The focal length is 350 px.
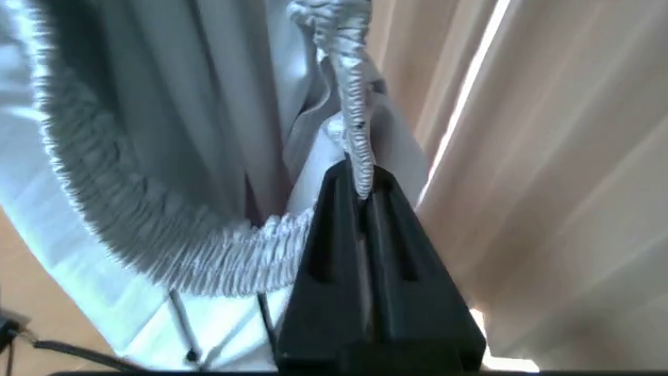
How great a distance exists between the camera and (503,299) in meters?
0.921

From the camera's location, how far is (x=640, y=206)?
22.00 inches

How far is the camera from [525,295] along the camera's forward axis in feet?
2.810

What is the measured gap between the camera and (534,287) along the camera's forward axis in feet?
2.697

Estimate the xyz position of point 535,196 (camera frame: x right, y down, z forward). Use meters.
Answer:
(0.411, 0.017, 0.706)

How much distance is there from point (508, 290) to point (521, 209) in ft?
0.875

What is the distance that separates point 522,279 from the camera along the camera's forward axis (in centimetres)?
83.8

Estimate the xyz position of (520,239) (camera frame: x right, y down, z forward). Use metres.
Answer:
(0.423, 0.116, 0.785)

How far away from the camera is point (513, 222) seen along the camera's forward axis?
2.549 feet

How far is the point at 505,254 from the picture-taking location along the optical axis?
33.11 inches

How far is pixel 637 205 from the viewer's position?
56.1 centimetres

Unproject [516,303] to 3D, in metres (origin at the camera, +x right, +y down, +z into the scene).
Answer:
(0.473, 0.298, 0.895)

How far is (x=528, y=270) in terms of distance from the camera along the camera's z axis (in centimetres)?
81.2
